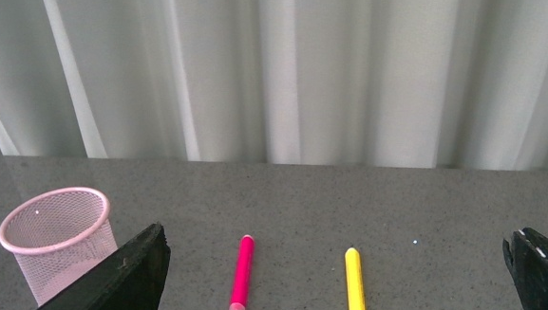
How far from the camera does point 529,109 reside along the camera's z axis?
22.48 inches

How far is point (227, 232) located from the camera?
1.719ft

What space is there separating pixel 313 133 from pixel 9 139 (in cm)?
47.6

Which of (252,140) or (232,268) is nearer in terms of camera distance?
(232,268)

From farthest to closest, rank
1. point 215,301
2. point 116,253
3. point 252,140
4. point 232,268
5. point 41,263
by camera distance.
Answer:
point 252,140 > point 232,268 > point 215,301 > point 41,263 > point 116,253

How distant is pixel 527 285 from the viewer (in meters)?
0.090

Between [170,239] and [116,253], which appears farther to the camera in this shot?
[170,239]

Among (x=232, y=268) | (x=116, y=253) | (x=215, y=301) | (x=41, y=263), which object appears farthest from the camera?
(x=232, y=268)

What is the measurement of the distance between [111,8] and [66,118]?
0.702 feet

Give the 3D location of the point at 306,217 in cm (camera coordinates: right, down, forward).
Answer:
(4.1, 7.8, 54.3)

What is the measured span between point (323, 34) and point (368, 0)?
0.076 metres

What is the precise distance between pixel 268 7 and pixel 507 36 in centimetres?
31.6

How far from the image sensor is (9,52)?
625 mm

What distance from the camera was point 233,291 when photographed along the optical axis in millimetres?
431

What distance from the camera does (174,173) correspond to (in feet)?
2.143

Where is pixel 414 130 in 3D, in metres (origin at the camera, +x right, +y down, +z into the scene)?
(0.203, -0.035, 0.614)

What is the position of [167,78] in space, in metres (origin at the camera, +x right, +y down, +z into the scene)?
(-0.156, -0.114, 0.646)

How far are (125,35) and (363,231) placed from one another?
0.419m

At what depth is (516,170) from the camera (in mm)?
628

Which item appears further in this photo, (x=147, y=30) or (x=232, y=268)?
(x=147, y=30)

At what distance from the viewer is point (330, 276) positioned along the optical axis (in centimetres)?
45.2

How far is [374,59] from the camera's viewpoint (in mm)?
596

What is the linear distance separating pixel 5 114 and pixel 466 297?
26.39 inches
